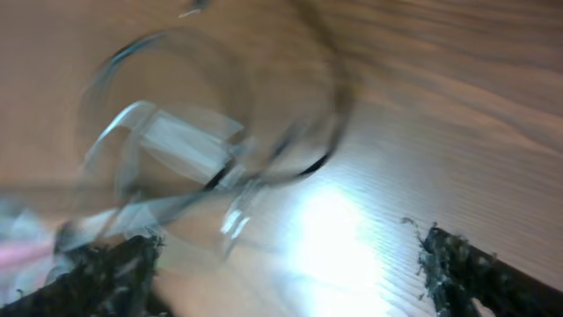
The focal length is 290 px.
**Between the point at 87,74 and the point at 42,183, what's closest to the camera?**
The point at 87,74

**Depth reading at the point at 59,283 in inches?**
2.5 inches

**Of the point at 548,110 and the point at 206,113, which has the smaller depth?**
The point at 548,110

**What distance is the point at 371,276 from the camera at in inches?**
10.6 inches

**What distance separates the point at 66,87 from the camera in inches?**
18.6 inches

